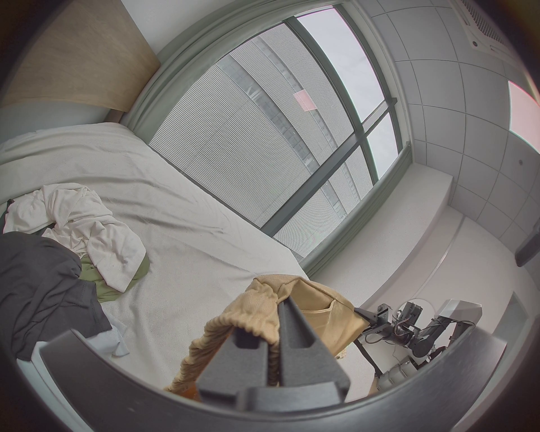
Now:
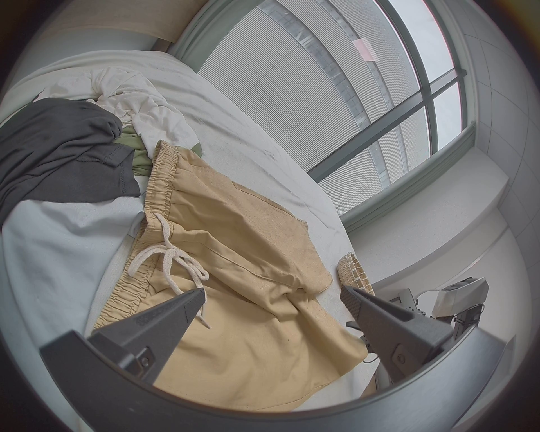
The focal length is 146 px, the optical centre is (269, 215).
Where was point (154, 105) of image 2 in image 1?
[102, 228]
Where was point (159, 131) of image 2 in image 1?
[110, 255]
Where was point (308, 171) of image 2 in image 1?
[264, 225]
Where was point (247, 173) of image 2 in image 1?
[194, 266]
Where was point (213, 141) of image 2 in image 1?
[160, 241]
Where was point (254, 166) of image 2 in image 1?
[200, 254]
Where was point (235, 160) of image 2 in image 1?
[181, 256]
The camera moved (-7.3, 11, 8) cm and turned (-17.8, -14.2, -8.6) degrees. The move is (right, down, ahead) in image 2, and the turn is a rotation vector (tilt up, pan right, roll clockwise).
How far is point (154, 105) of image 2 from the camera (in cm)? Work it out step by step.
Same point in image 1: (102, 228)
Lens distortion: too large to triangulate
Depth: about 18.6 cm
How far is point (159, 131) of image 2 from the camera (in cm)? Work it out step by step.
Same point in image 1: (110, 255)
Lens distortion: too large to triangulate
Depth: about 19.6 cm
